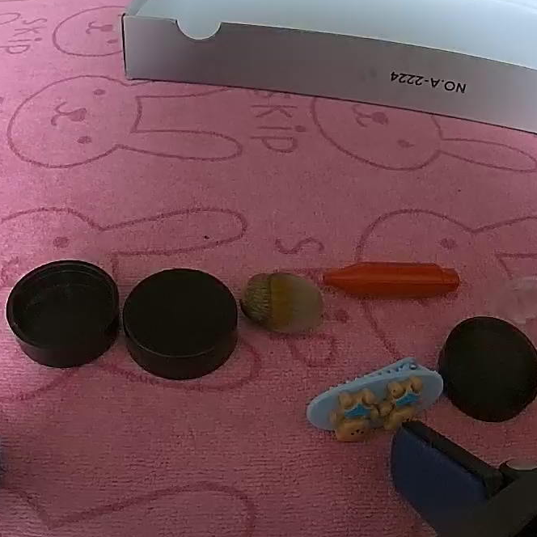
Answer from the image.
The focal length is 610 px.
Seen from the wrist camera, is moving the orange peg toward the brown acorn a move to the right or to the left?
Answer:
left
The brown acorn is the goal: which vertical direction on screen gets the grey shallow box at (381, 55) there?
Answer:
down
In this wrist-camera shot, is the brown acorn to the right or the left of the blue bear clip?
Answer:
left
